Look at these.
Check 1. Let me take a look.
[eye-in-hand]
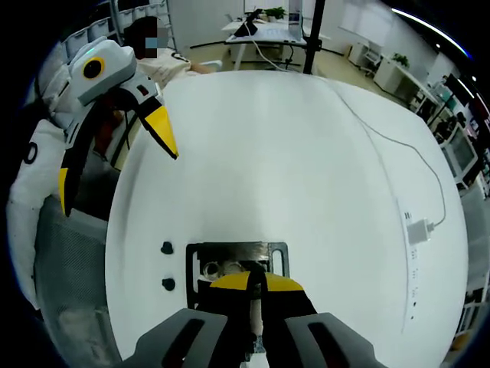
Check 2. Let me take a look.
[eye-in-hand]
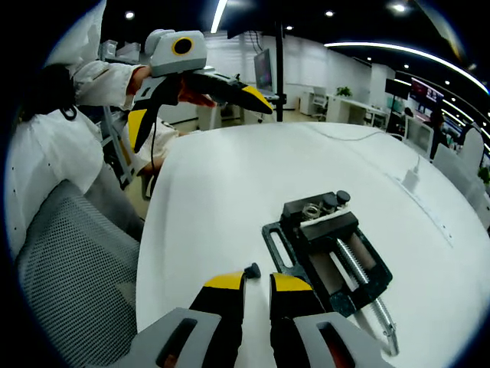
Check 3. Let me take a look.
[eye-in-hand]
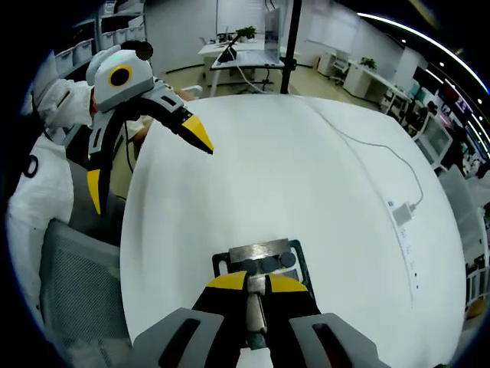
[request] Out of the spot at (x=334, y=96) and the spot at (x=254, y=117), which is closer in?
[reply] The nearer one is the spot at (x=254, y=117).
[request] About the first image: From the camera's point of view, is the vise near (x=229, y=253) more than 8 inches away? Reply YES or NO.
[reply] NO
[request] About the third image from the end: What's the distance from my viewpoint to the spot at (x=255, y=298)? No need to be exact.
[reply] Approximately 6 inches.
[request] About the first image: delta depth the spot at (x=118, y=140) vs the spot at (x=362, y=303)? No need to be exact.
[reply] The spot at (x=118, y=140) sits 34 inches further back.
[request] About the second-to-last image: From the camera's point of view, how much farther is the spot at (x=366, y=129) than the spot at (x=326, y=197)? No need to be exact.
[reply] That's about 21 inches.
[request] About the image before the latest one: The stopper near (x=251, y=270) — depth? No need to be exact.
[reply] Roughly 6 inches.
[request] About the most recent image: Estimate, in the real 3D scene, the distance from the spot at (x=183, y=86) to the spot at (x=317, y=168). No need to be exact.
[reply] 115 inches or so.
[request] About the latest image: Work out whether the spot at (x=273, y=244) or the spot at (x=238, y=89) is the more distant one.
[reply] The spot at (x=238, y=89) sits farther back.
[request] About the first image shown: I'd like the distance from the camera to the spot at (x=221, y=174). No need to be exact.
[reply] Looks like 10 inches.
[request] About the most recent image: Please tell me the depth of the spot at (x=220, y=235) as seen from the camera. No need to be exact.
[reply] It's 10 inches away.
